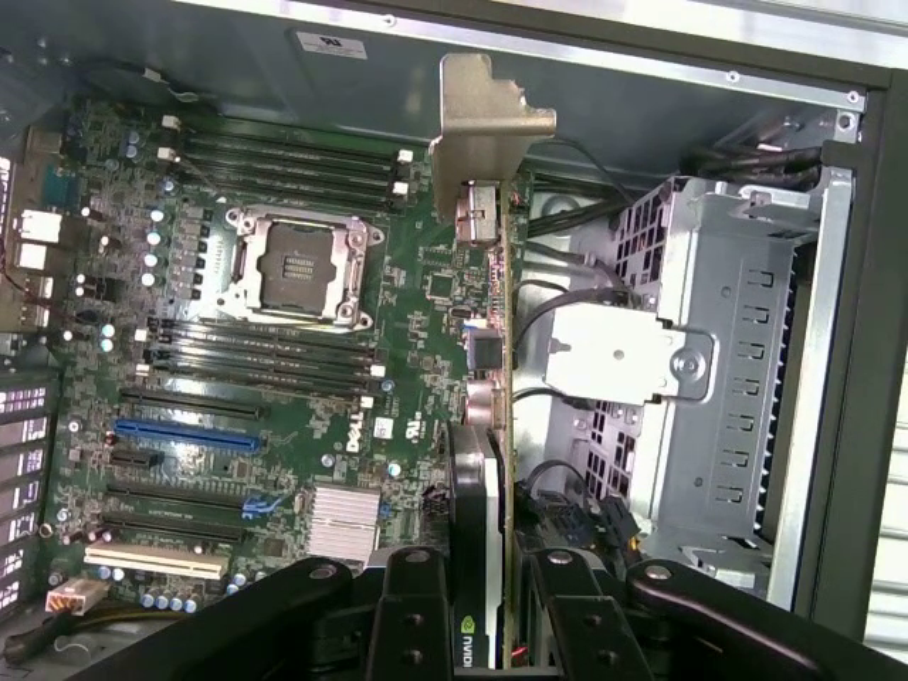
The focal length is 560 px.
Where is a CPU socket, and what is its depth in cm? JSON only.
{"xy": [298, 258], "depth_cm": 35.9}
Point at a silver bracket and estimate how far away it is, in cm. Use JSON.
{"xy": [610, 353], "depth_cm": 28.7}
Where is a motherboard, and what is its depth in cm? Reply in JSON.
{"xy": [278, 322], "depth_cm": 35.9}
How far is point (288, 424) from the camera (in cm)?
36.3
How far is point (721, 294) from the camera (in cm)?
28.8
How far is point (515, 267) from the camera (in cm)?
36.8
